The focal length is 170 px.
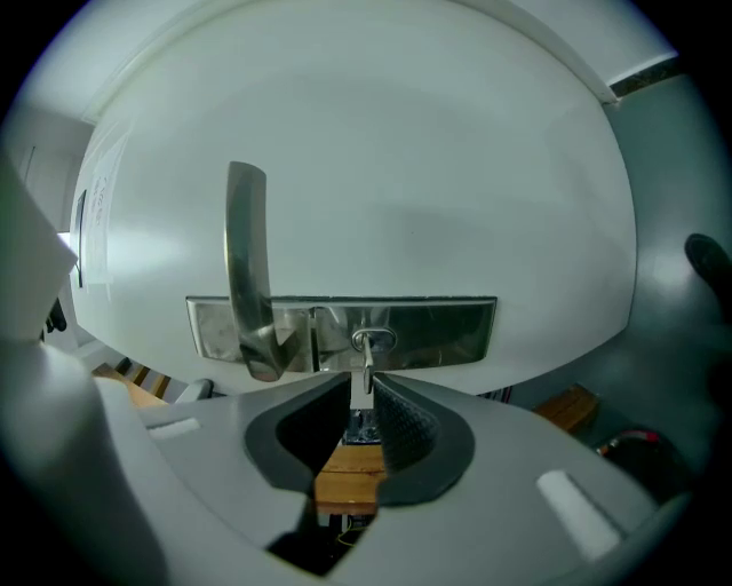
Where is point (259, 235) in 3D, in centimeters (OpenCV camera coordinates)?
(-6.3, -3.3, 9.1)

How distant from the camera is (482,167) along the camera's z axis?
0.132 meters

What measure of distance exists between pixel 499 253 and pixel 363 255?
5.44 inches

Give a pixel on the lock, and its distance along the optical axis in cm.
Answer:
(374, 340), 14.9 cm

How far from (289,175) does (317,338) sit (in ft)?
0.482

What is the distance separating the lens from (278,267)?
0.144 meters

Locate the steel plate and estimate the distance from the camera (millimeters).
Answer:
[440,331], 153 millimeters

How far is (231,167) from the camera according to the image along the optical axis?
0.065 m

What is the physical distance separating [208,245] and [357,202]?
0.154 meters

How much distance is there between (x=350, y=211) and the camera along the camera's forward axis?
0.138m

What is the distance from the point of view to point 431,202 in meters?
0.138

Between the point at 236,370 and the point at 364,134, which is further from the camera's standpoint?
the point at 236,370

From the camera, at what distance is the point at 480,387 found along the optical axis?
17.8cm

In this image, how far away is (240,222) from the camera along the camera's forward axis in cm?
7.8

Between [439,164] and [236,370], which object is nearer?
[439,164]

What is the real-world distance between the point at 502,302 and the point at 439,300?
8.0 cm

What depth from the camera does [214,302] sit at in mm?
140

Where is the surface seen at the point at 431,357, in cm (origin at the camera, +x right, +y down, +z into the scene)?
(6.5, 6.6, 15.8)

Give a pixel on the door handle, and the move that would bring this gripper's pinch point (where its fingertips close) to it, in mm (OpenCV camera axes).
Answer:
[247, 264], offset (-60, -68, -20)

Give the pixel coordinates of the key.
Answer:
(367,372)

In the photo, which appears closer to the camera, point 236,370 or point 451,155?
point 451,155
